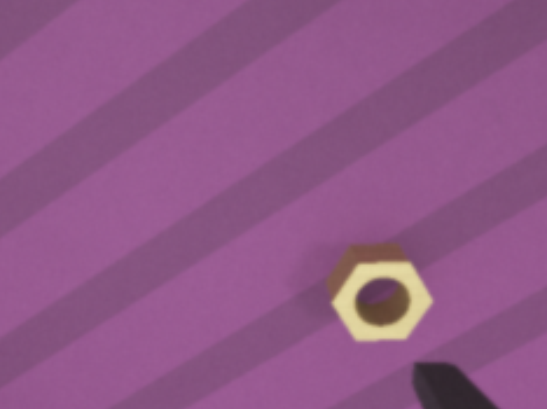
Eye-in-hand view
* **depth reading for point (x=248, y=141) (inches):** 7.8
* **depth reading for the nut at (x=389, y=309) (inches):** 8.5
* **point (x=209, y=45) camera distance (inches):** 7.3
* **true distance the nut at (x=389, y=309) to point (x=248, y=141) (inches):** 2.7
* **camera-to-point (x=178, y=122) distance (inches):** 7.6
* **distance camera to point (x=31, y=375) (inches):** 8.8
